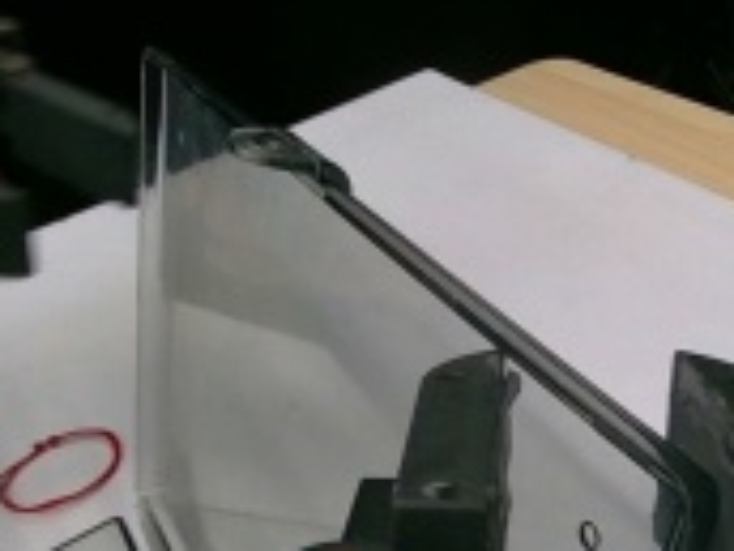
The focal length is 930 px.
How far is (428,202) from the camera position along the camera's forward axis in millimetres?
475

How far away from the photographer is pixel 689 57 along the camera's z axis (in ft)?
4.620

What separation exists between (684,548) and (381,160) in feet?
1.517

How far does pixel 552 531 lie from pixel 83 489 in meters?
0.295

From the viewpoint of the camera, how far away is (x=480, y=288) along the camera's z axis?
0.400m

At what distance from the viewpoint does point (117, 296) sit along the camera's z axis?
47.0 centimetres

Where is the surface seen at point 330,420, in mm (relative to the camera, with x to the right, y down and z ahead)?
(-6, 27, 174)

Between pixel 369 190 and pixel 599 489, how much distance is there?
0.425 m

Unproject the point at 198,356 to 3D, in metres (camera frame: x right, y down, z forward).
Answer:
(-0.040, 0.020, 0.231)

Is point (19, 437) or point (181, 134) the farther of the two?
point (19, 437)

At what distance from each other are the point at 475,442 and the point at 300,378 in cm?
10.6

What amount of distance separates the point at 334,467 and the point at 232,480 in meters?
0.058

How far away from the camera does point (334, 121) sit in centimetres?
59.1

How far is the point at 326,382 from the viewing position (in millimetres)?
174

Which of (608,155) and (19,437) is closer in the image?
(19,437)

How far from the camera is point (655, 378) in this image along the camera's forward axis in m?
0.323

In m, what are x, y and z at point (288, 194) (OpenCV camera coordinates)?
(-0.014, -0.015, 0.182)

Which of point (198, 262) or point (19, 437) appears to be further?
point (19, 437)

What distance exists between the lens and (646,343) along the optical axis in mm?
341

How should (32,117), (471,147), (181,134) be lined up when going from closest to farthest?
1. (181,134)
2. (32,117)
3. (471,147)

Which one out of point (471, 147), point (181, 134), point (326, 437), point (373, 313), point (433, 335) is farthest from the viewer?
point (471, 147)

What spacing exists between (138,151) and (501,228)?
0.219 metres

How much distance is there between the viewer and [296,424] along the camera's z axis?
18.7 cm
